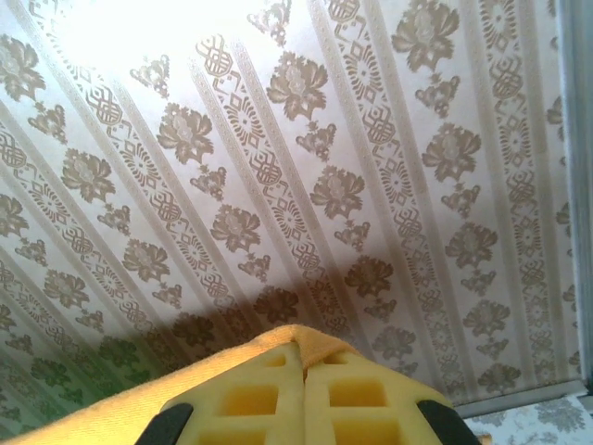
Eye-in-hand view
Input: Could you estimate how far the spot at (x=272, y=241) is from the camera in mm? No need to be exact. Say it as you would aloud.
Output: four hundred eighty-three millimetres
Input: Does the spot at (x=568, y=378) appear closer to the camera than the spot at (x=228, y=76) in this picture?
Output: no
Input: What's the spatial distance between the spot at (x=157, y=65) and the spot at (x=248, y=169) in mm? No need to be exact. Say it as you would aloud.
Output: one hundred forty-eight millimetres
Input: Give me the range from the camera to the spot at (x=157, y=65). Measure in mm. No need to be exact. Say it as you would aloud.
Output: three hundred eighty-seven millimetres
Input: Which lies at the greater depth: the spot at (x=531, y=169) or the spot at (x=559, y=331)?
Output: the spot at (x=559, y=331)
